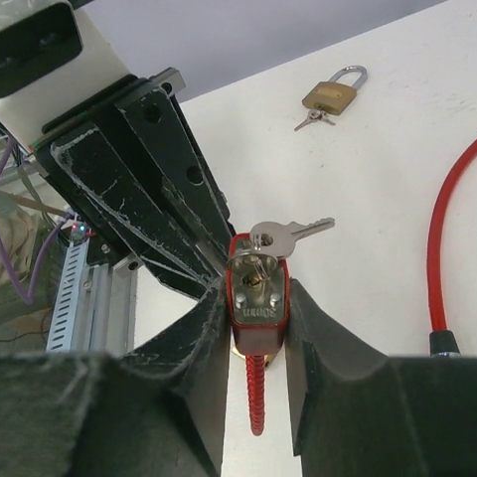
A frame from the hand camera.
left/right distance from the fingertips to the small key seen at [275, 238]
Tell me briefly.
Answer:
From here, 0.6cm to the right.
